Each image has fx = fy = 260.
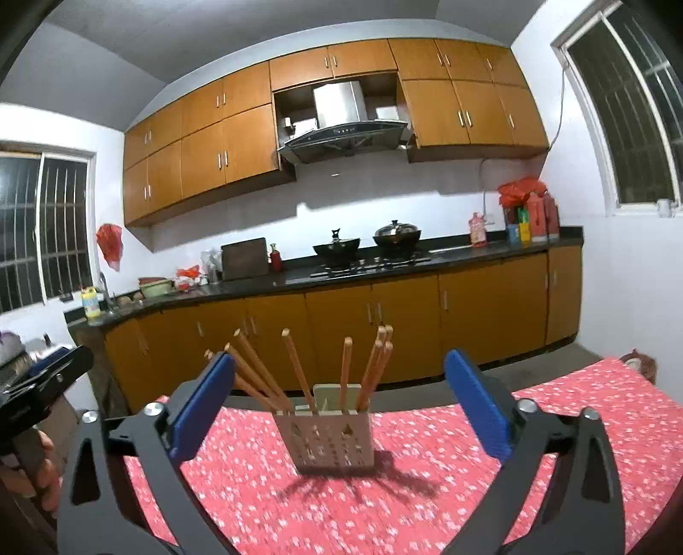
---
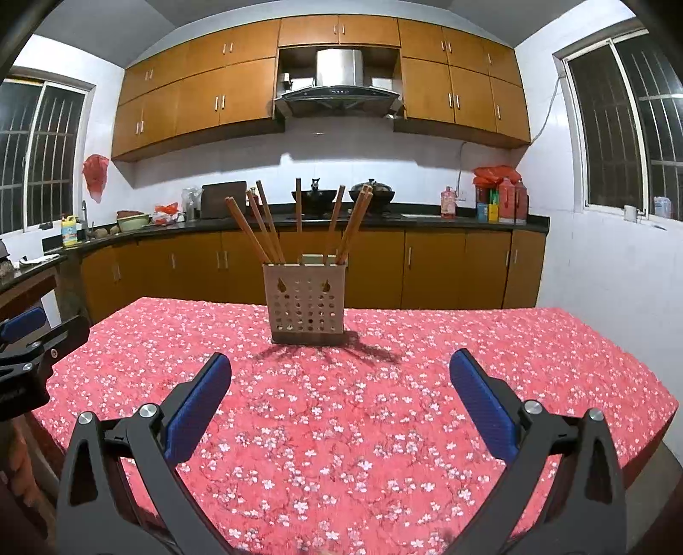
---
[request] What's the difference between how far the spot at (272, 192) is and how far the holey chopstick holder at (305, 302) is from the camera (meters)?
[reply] Relative to the camera, the spot at (272, 192) is deeper than the holey chopstick holder at (305, 302) by 1.58 m.
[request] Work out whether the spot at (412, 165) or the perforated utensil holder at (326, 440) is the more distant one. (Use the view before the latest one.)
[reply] Between the spot at (412, 165) and the perforated utensil holder at (326, 440), the greater distance from the camera belongs to the spot at (412, 165).
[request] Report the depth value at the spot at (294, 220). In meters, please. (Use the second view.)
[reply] The depth at the spot at (294, 220) is 1.52 m.
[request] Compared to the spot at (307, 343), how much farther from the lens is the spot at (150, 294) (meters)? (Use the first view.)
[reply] The depth gap between the spot at (307, 343) and the farther spot at (150, 294) is 0.35 m.
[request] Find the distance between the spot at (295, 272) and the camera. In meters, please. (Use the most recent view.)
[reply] The range from the camera to the spot at (295, 272) is 0.40 m.
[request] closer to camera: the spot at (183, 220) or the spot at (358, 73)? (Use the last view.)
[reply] Between the spot at (183, 220) and the spot at (358, 73), the one closer to the camera is the spot at (358, 73).
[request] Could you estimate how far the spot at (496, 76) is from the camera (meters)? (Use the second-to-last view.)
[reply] The spot at (496, 76) sits 1.30 m from the camera.
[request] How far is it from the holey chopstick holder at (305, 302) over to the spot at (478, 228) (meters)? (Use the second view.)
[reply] The vector from the holey chopstick holder at (305, 302) to the spot at (478, 228) has a length of 1.50 m.
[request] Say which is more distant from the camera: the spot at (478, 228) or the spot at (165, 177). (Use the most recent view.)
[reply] Depth comparison of the spot at (478, 228) and the spot at (165, 177): the farther is the spot at (165, 177).
